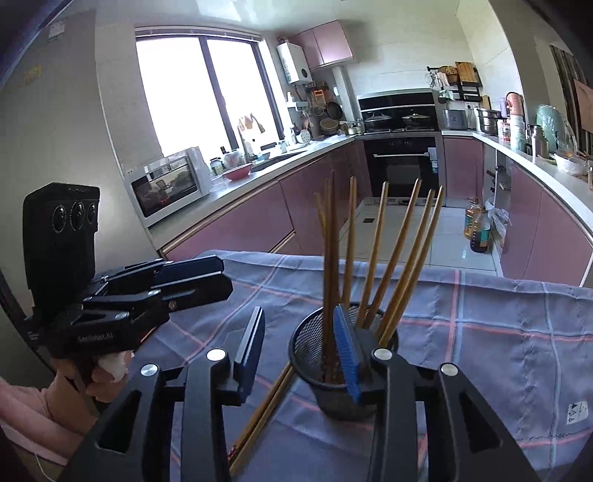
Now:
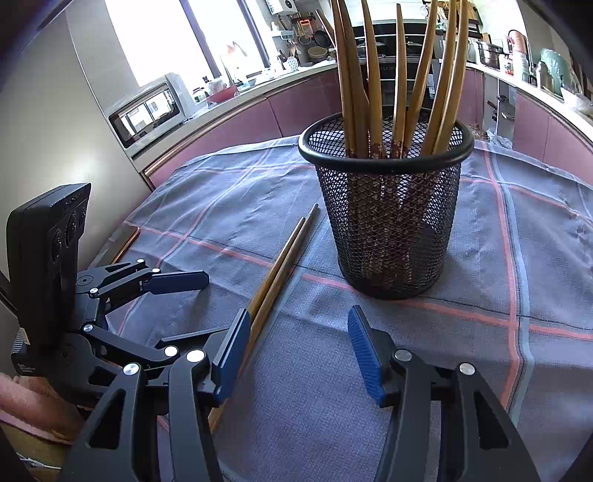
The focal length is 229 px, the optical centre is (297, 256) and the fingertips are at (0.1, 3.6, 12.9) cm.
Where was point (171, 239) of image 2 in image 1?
[192, 343]
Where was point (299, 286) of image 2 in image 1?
[288, 404]
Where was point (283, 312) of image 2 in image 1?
[276, 419]
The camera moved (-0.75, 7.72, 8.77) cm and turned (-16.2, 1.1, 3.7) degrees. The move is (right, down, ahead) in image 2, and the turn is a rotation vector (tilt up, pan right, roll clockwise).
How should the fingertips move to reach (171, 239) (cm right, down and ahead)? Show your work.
In image 1: (192, 343)
Lens distortion: too large to triangulate
Depth ≈ 26.3 cm
Right of the camera ≈ -16.4 cm
Down from the camera ≈ -2.3 cm
From the fingertips = (right, down, depth) - fingertips = (-16.4, -2.3, 26.3) - (0.1, 3.6, 12.9) = (-16.5, -5.9, 13.4) cm
Between the fingers? no
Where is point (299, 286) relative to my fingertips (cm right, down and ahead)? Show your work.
In image 1: (288, 404)
Lens distortion: too large to triangulate
Depth ≈ 16.2 cm
Right of the camera = (x - centre x) · depth / focal length = (299 - 297) · 16.2 / 229 = 0.1 cm
Down from the camera = (y - centre y) · depth / focal length = (286 - 256) · 16.2 / 229 = 2.1 cm
From the fingertips = (right, down, depth) - fingertips = (0.1, 2.1, 16.2) - (0.1, 3.6, 12.9) = (0.0, -1.5, 3.3) cm
Between the fingers? no
